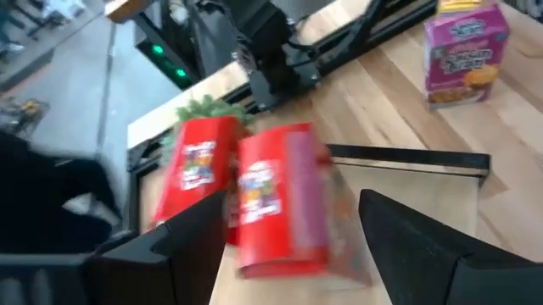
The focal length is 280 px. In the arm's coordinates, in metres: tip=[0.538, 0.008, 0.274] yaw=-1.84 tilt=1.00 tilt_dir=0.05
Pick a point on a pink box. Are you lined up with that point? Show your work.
Pink box: pixel (465, 52)
Spot straight below the gripper: (316, 218)
Error right in the picture: about 0.142 m
Error up in the picture: about 0.219 m
Picture right, in the arm's axes = (cos(yaw), sin(yaw)) = (cos(-1.84), sin(-1.84)) = (-0.266, -0.964)
Picture up, in the arm's axes = (-sin(yaw), cos(yaw)) = (0.964, -0.266)
Move = error right * picture right + error up * picture up = 0.142 * (-0.266, -0.964) + 0.219 * (0.964, -0.266) = (0.173, -0.195) m
Target = tip + move = (0.538, 0.008) + (0.173, -0.195) = (0.711, -0.187) m
Length of the move = sqrt(0.173^2 + (-0.195)^2) = 0.261 m
Lined up (within 0.02 m)? 0.261 >= 0.02, so no
